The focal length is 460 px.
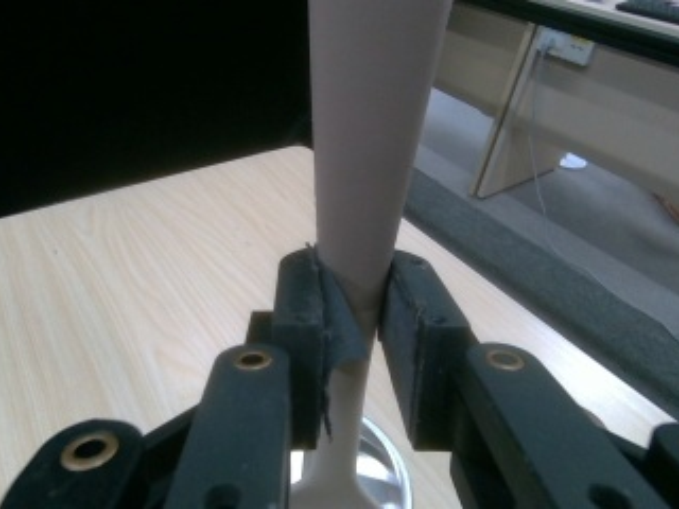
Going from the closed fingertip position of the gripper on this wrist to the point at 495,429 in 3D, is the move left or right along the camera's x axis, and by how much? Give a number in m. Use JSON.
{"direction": "right", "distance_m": 0.019}

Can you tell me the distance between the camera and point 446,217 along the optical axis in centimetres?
202.0

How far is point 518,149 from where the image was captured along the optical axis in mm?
2118

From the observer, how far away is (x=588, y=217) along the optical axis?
7.022 feet

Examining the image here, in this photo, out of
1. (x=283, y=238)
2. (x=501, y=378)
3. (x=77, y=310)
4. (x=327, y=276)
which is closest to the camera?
(x=501, y=378)

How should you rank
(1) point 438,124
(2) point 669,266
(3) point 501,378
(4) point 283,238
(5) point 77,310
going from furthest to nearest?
1. (1) point 438,124
2. (2) point 669,266
3. (4) point 283,238
4. (5) point 77,310
5. (3) point 501,378

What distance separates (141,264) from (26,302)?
0.119m

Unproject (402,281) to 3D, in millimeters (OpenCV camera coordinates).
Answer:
(12, 5, 90)

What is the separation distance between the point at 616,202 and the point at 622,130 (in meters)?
0.775

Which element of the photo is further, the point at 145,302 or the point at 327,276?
the point at 145,302

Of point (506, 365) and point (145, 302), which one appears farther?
point (145, 302)

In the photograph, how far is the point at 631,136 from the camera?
1.611 meters

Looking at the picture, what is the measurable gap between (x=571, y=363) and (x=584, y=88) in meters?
1.521

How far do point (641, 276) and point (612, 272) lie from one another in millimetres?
109

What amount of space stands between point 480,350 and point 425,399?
13mm

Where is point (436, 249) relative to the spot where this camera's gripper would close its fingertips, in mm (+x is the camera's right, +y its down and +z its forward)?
(121, -13, 488)

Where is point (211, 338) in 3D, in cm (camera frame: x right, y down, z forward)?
(-12.5, 8.1, 44.1)

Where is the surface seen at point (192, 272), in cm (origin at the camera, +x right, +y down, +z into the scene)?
(-16.7, 2.0, 51.1)

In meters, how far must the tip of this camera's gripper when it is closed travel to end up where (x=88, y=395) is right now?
0.358

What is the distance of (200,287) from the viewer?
1.623 feet

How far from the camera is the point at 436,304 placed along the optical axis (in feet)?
0.265

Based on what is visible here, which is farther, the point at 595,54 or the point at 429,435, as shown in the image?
the point at 595,54

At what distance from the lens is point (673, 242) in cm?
205.8

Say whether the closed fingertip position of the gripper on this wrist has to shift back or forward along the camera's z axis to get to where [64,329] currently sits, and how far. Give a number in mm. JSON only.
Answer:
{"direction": "forward", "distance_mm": 314}

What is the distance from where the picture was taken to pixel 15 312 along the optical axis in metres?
0.435

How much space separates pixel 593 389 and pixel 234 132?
2.084ft

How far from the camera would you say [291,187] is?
26.73 inches
